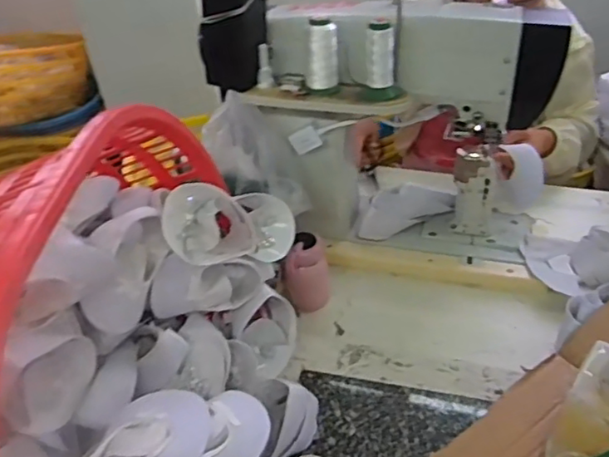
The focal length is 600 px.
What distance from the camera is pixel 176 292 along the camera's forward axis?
809 millimetres

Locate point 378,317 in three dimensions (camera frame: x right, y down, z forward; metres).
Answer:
(0.138, 0.166, 1.104)

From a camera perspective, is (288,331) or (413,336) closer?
(288,331)

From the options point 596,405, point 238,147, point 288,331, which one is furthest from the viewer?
point 238,147

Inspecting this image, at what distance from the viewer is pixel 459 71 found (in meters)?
1.01

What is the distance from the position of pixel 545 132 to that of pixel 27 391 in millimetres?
1160

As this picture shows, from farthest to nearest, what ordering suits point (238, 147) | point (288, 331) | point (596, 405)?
point (238, 147) > point (288, 331) > point (596, 405)

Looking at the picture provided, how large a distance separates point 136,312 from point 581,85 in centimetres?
120.1

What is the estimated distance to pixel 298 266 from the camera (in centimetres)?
103.5

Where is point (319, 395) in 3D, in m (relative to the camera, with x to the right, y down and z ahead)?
(0.024, 0.256, 0.918)

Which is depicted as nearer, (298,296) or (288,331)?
(288,331)

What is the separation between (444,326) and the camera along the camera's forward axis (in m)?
1.07

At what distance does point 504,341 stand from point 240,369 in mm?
478

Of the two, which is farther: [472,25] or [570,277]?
[570,277]

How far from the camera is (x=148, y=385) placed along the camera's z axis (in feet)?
2.53

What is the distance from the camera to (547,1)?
53.05 inches

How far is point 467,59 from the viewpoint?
99.3 cm

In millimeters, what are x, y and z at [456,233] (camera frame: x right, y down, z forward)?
(317, 10, 1224)

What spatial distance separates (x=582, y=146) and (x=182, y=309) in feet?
3.52

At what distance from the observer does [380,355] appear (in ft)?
3.29

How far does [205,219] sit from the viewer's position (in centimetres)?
80.4

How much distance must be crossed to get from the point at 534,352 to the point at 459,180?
0.36 meters

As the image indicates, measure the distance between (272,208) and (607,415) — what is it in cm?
54.8
